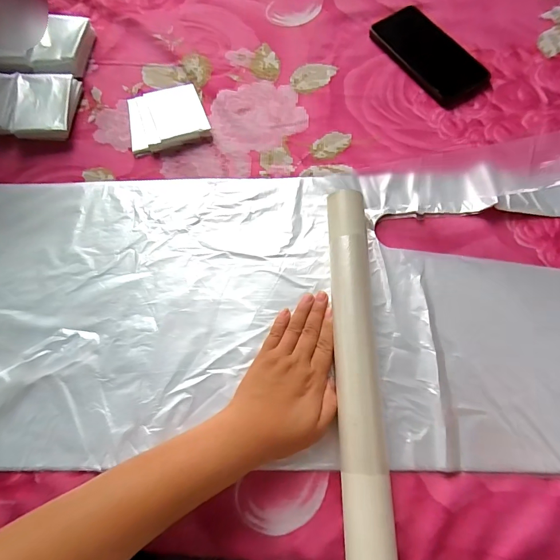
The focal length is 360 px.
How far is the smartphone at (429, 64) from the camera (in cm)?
46.9
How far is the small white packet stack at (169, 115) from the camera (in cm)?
45.0
